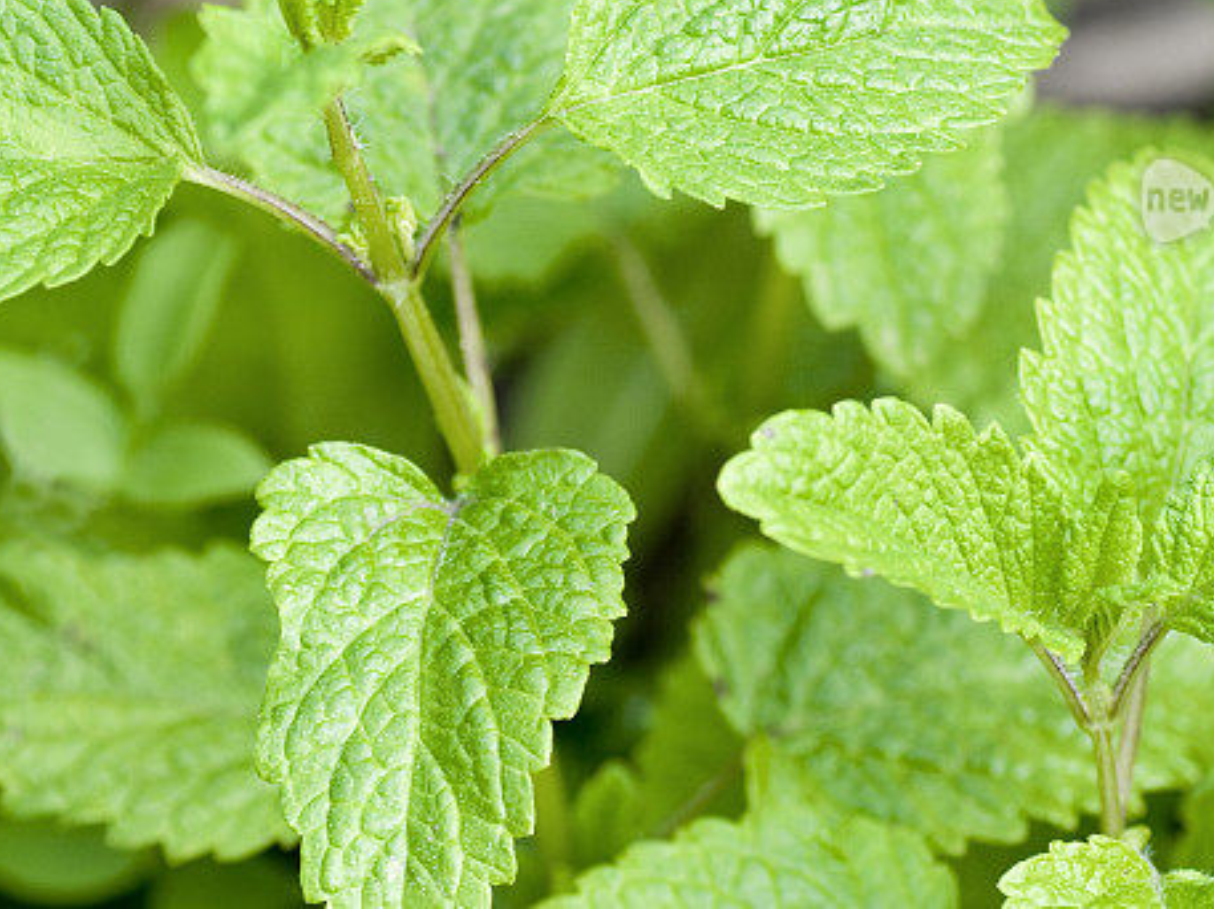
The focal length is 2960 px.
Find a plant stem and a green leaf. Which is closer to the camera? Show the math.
Plant stem: at (410, 306), depth ≈ 29.4 cm
Green leaf: at (931, 703), depth ≈ 34.2 cm
Compare the depths: 29.4 < 34.2
Closer: plant stem
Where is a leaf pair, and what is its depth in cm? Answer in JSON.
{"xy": [1175, 458], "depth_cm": 31.0}
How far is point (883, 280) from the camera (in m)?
0.36
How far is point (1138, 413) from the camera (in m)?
0.31
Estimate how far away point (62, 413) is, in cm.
38.5
